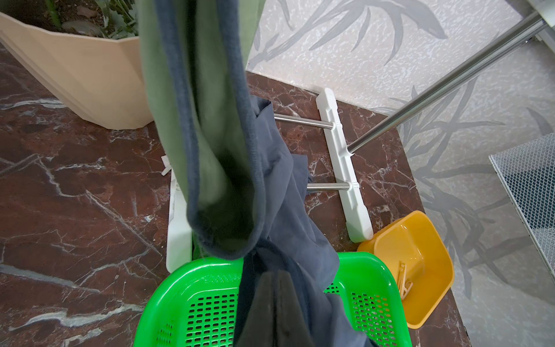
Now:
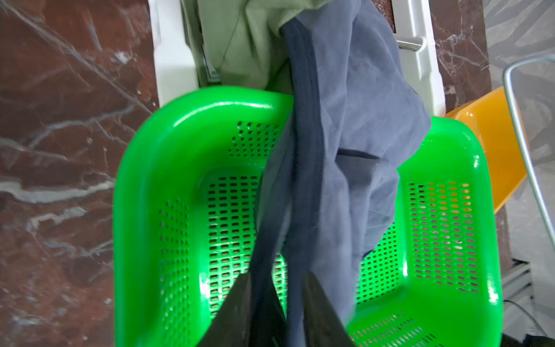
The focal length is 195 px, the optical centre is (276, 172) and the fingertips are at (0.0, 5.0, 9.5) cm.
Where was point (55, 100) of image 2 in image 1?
[103, 251]
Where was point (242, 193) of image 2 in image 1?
[214, 310]
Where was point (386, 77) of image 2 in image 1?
[301, 240]
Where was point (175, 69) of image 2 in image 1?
[179, 235]
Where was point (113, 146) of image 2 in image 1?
[130, 279]
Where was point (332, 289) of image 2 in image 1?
out of view
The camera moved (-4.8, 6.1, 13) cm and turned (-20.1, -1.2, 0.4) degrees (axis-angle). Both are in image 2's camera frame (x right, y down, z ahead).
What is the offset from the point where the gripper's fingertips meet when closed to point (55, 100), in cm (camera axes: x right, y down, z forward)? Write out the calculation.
Same point in image 1: (103, 251)
Lens distortion: small, but non-square pixels can throw off triangulation
Estimated depth ~ 16.3 cm
Right of the camera ~ -18.5 cm
Down from the camera ~ -5.7 cm
From the fingertips = (right, down, depth) - fingertips = (-18.5, -5.7, 16.3) - (0.0, 5.0, 9.5) = (-18.5, -10.7, 6.8) cm
Would the fingertips close on that exact spot? no
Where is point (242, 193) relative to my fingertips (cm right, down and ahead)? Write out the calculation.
Same point in image 1: (214, 310)
Lens distortion: small, but non-square pixels can throw off triangulation
Estimated depth ~ 21.3 cm
Right of the camera ~ -3.7 cm
Down from the camera ~ 2.1 cm
From the fingertips = (right, down, depth) - fingertips = (-3.7, 2.1, 21.3) - (0.0, 5.0, 9.5) = (-3.7, -2.9, 11.8) cm
Would the fingertips close on that exact spot? no
